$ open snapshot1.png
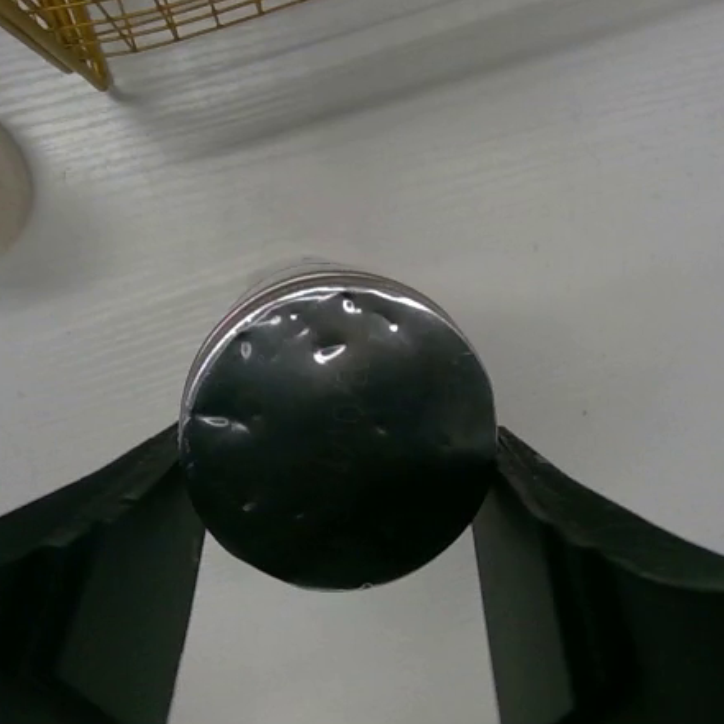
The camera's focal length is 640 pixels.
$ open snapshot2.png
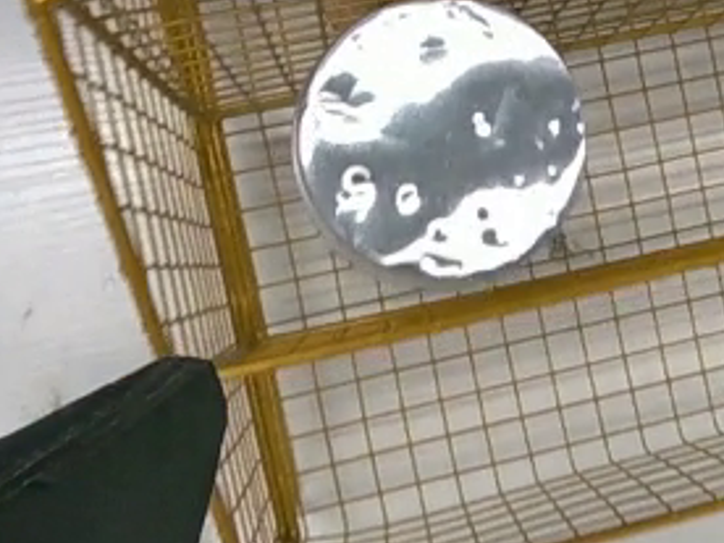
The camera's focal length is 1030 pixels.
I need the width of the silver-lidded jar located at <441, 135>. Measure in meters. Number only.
0.055
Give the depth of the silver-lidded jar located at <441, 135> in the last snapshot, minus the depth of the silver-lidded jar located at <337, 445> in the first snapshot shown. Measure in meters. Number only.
0.085
